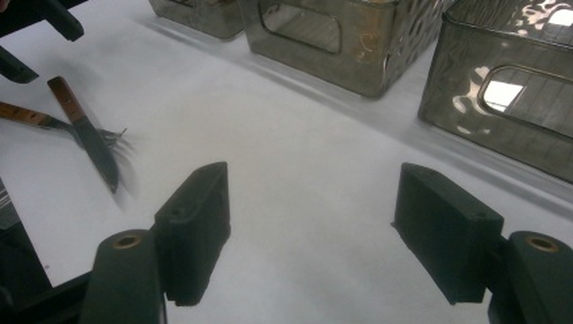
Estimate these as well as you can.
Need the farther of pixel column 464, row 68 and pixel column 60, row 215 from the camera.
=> pixel column 60, row 215
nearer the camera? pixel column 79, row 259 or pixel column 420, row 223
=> pixel column 420, row 223
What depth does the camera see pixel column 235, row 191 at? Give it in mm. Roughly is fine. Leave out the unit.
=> 201
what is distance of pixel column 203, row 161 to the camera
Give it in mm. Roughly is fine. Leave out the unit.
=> 222
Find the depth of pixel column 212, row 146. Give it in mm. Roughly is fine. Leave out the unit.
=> 230
